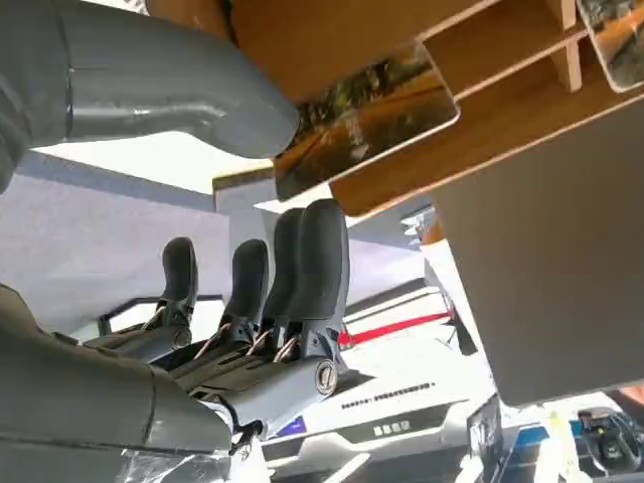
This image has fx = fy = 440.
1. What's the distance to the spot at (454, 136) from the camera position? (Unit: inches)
approximately 7 in
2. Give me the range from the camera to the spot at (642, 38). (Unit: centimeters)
approximately 13 cm
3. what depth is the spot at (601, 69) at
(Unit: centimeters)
approximately 15 cm
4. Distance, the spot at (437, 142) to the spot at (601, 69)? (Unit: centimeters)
approximately 6 cm
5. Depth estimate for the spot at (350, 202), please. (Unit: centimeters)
approximately 18 cm
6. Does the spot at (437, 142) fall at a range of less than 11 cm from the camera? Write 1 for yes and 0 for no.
0
